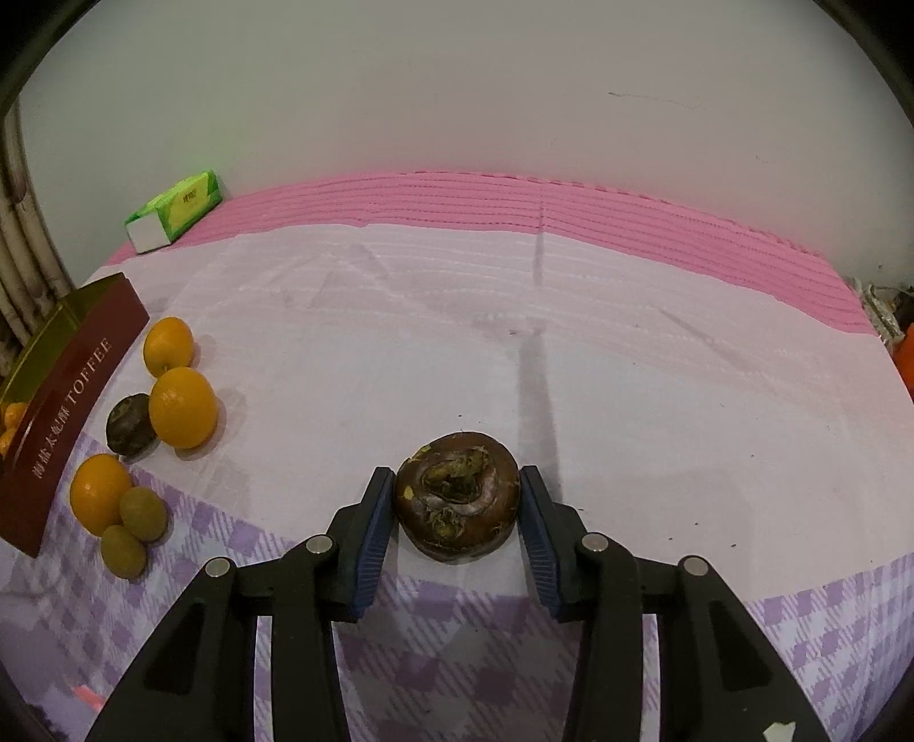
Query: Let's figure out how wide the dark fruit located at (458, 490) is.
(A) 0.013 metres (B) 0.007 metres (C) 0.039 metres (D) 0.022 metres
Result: C
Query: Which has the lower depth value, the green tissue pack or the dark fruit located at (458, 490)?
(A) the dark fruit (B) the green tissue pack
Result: A
